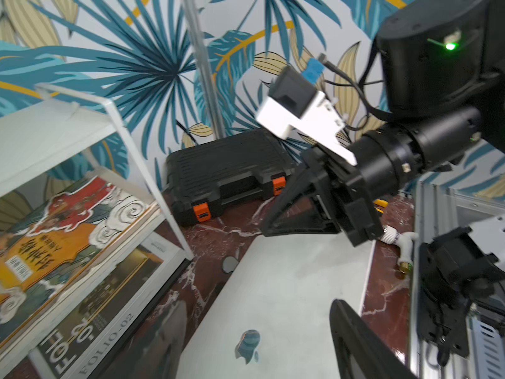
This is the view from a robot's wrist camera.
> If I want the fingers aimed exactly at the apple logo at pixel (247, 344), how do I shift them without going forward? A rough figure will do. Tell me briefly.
Needs 10 mm left and 164 mm down to point at the apple logo at pixel (247, 344).
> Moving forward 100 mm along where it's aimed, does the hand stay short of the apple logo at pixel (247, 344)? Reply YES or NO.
NO
